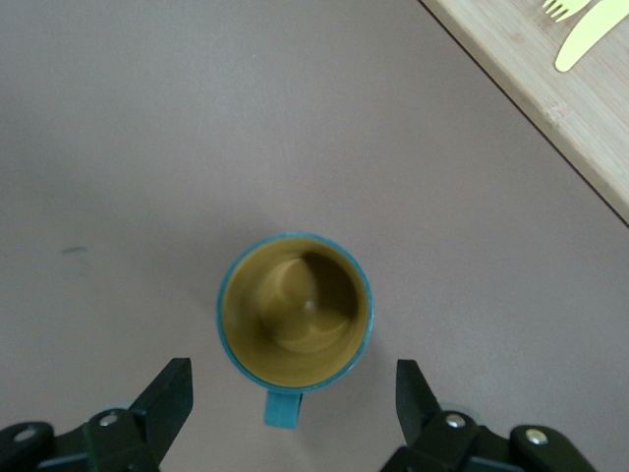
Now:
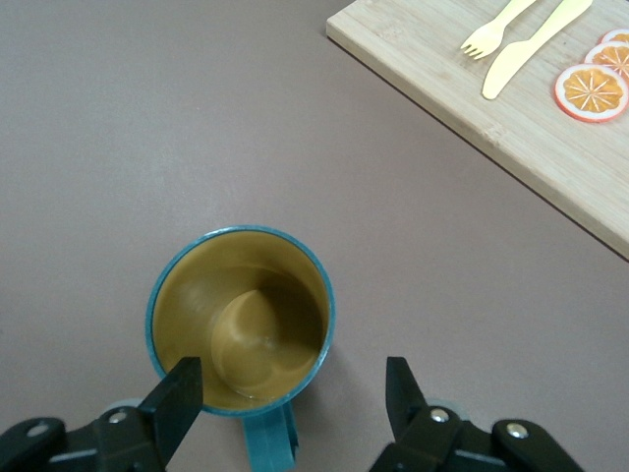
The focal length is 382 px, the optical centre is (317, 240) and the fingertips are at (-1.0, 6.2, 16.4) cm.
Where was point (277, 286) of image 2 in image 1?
[320, 258]
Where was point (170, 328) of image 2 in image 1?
[232, 297]
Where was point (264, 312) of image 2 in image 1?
[307, 277]
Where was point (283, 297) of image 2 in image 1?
[325, 266]
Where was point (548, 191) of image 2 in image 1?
[598, 181]
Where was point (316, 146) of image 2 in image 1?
[370, 109]
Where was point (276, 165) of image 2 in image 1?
[329, 127]
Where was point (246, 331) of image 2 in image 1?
[289, 293]
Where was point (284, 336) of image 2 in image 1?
[322, 302]
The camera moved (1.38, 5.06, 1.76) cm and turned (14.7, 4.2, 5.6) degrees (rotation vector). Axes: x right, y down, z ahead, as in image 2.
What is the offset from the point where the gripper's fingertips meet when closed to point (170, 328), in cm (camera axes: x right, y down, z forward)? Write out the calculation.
Same point in image 1: (232, 297)
Lens distortion: small
With the camera's turn undone = (232, 297) rotated by (-14.7, -4.2, -5.6) degrees = (206, 416)
Disparity in y = 416 - 328 = 88 px
Pixels from centre = 416 - 240 = 176 px
Depth = (focal length · move down - pixels from centre · move ahead) / disparity = (382 · 5.06 - 176 · 1.76) / 88 = (1932.92 - 309.76) / 88 = 1623.16 / 88 = 18.4 cm
Right of the camera = (x - centre x) · depth / focal length = (170 - 317) · 18.4 / 382 = -7.1 cm
Down from the camera = (y - centre y) · depth / focal length = (328 - 240) · 18.4 / 382 = 4.2 cm
From the fingertips = (right, down, depth) - fingertips = (-7.1, 4.2, 18.4) - (-1.0, 6.2, 16.4) = (-6.1, -2.0, 2.0) cm
Between the fingers? no
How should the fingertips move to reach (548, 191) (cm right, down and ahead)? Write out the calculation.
Same point in image 1: (598, 181)
Lens distortion: small
With the camera's turn undone = (598, 181) rotated by (-14.7, -4.2, -5.6) degrees = (551, 256)
Disparity in y = 256 - 191 = 65 px
Pixels from centre = 256 - 240 = 16 px
Depth = (focal length · move down - pixels from centre · move ahead) / disparity = (382 · 5.06 - 16 · 1.76) / 65 = (1932.92 - 28.16) / 65 = 1904.76 / 65 = 29.3 cm
Right of the camera ≈ 18.0 cm
Down from the camera ≈ -3.8 cm
From the fingertips = (right, down, depth) - fingertips = (18.0, -3.8, 29.3) - (-1.0, 6.2, 16.4) = (19.0, -10.0, 12.9) cm
Between the fingers? no
